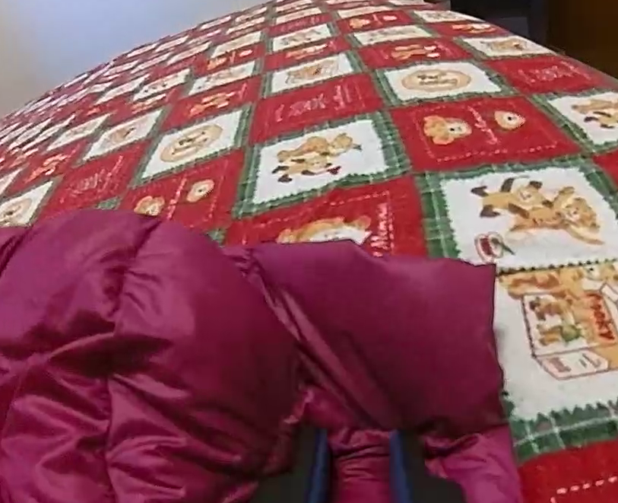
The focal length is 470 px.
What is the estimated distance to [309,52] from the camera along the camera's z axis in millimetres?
497

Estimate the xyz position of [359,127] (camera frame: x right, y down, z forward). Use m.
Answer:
(0.031, -0.080, 0.291)

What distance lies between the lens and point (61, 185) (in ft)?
1.260

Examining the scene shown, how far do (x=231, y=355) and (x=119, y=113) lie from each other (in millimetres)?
513

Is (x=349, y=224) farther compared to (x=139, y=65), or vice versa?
(x=139, y=65)

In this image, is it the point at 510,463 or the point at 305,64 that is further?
the point at 305,64

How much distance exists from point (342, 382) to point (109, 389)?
58 mm

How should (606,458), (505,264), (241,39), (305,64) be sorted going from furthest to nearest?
1. (241,39)
2. (305,64)
3. (505,264)
4. (606,458)

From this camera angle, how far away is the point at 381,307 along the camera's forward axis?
0.115 metres

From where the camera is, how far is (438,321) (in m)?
0.113

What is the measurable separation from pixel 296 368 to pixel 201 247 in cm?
3.9

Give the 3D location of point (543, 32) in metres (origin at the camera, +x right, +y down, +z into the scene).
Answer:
(1.365, -1.399, 2.369)

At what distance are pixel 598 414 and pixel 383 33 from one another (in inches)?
19.68

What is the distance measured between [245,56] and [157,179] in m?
0.328

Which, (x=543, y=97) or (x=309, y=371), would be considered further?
(x=543, y=97)

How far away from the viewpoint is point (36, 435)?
3.69 inches

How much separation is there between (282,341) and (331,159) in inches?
6.59

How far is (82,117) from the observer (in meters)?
0.595

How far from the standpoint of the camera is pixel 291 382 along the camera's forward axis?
11.5 cm

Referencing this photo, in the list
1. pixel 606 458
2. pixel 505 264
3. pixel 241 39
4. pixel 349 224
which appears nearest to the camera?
pixel 606 458

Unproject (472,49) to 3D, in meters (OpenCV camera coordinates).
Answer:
(0.148, -0.198, 0.397)

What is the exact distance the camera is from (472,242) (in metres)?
0.177

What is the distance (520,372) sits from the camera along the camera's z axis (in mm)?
125
